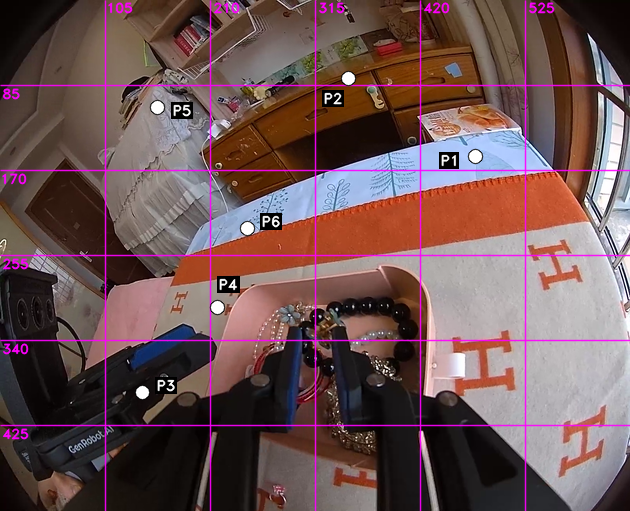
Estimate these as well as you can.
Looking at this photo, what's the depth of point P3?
Point P3 sits about 8.7 cm away.
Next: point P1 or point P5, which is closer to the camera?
Looks like point P1.
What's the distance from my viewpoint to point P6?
I'd estimate 39.5 cm.
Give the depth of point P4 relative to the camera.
Depth: 31.7 cm.
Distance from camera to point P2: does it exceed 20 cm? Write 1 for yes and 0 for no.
1
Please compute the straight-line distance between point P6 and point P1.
The distance is about 36.6 cm.
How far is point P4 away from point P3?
Around 23.6 cm.
